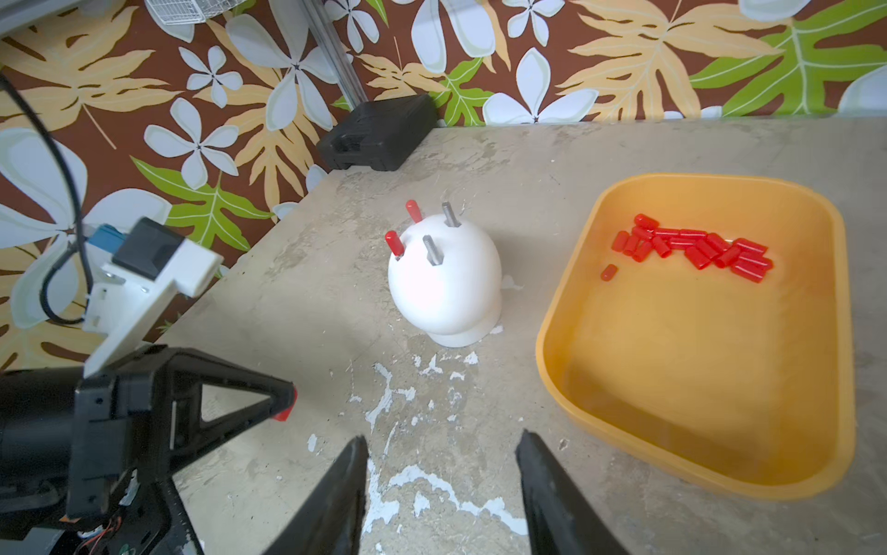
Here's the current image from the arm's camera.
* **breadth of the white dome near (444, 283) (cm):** 10.8
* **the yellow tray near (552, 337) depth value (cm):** 25.7
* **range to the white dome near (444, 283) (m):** 0.273
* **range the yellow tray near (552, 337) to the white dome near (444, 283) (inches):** 3.9
